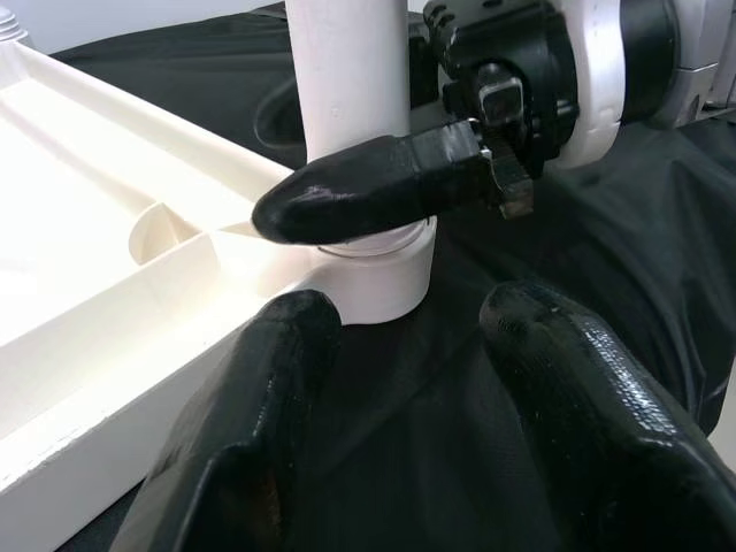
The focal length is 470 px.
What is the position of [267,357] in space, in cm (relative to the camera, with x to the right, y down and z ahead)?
(-1.6, 1.2, 7.0)

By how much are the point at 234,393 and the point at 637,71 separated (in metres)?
0.128

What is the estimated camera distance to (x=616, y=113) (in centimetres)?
12.6

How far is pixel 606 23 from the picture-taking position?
117mm

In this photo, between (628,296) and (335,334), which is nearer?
(335,334)

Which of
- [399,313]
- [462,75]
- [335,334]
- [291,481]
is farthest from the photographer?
[399,313]

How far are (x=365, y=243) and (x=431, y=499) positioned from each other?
0.081m

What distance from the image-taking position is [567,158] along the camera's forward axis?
0.138 metres

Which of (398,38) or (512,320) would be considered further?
(398,38)

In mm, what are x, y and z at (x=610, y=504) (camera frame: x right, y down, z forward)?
(31, 30, 61)

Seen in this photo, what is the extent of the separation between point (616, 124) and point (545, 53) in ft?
0.095

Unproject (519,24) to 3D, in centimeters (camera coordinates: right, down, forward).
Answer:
(3.8, -6.6, 12.1)

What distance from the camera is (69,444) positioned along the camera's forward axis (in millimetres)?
102

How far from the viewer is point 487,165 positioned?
118 mm

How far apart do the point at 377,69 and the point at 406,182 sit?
32mm

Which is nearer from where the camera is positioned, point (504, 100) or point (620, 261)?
point (504, 100)

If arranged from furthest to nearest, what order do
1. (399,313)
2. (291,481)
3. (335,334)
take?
(399,313)
(335,334)
(291,481)

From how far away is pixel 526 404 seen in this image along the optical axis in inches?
3.05

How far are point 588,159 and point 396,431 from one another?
0.340 ft

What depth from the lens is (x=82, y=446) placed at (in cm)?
10.5

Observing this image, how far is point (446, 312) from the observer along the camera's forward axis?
0.191 meters

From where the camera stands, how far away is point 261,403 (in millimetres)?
62
